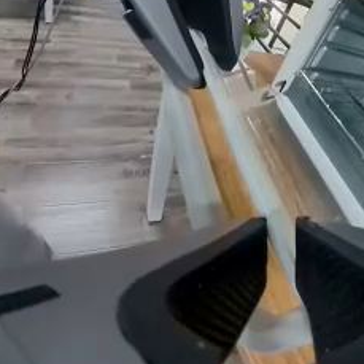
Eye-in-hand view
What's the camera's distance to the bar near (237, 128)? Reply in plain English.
About 15 cm from the camera.
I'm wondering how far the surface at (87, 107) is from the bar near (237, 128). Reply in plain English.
My estimate is 135 cm.
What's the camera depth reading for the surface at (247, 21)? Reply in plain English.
It's roughly 34 cm from the lens.
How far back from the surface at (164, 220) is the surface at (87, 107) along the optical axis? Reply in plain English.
Something like 23 cm.
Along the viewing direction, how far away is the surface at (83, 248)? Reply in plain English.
100 cm from the camera.
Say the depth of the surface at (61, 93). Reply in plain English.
Approximately 134 cm.
